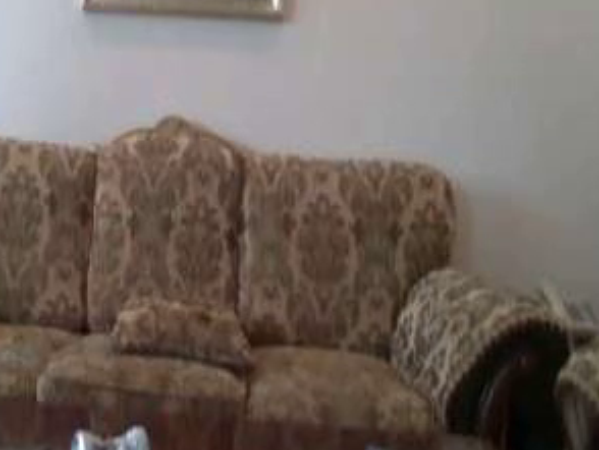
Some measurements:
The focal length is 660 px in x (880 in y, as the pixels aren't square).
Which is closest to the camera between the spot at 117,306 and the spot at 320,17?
The spot at 117,306.
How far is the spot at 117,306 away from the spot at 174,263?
0.23 m.
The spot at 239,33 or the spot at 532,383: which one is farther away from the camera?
The spot at 239,33.
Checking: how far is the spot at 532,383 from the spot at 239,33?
1.46 m.
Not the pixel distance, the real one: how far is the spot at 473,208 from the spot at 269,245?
0.89 m.
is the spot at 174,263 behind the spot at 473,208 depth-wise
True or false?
False.
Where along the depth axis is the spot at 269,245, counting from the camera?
2.34 m.
